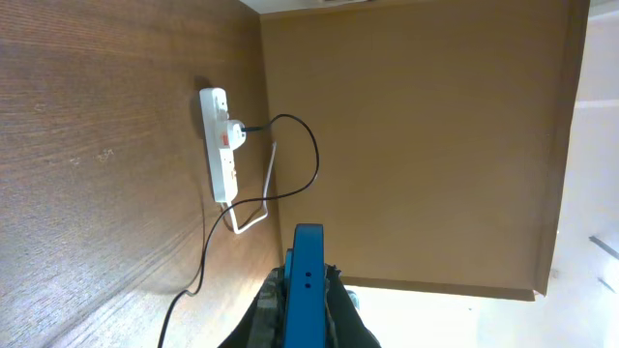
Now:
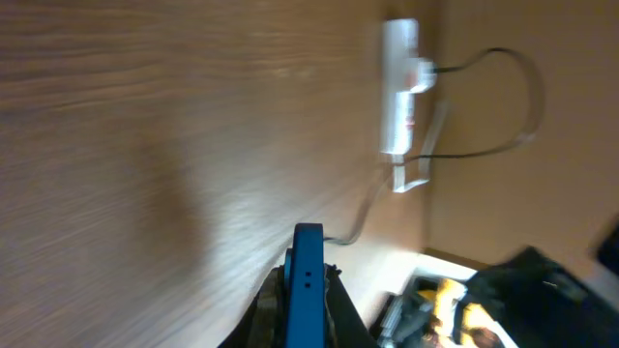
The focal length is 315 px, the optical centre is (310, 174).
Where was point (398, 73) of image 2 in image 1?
[216, 134]
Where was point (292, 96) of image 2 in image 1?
[96, 178]
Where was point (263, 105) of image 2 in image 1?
[60, 195]
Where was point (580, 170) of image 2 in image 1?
[379, 188]
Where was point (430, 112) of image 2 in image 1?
[267, 152]
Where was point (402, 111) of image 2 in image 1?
[226, 164]
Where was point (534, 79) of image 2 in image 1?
[338, 122]
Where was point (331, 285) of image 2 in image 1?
on the gripper
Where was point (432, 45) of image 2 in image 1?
[256, 98]
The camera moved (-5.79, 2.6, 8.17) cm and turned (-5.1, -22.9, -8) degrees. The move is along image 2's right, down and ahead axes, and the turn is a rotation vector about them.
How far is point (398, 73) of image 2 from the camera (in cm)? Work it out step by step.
In image 1: (216, 134)
Lens distortion: small
Without the rotation = (216, 134) rotated by (5.1, 22.9, 8) degrees = (352, 103)
Shift in x = 352 - 398 = -46 px
Pixels from centre = 352 - 310 = 42 px
Depth = (focal length × move right - pixels from centre × move ahead) / shift = (315 × (-5.79) - 42 × 8.17) / (-46) = (-1823.85 - 343.14) / (-46) = -2166.99 / (-46) = 47.1 cm
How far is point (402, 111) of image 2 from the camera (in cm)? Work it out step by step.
In image 1: (226, 164)
Lens distortion: small
Without the rotation = (226, 164) rotated by (5.1, 22.9, 8) degrees = (358, 133)
Shift in x = 358 - 402 = -44 px
Pixels from centre = 358 - 310 = 48 px
Depth = (focal length × move right - pixels from centre × move ahead) / shift = (315 × (-5.79) - 48 × 8.17) / (-44) = (-1823.85 - 392.16) / (-44) = -2216.01 / (-44) = 50.4 cm
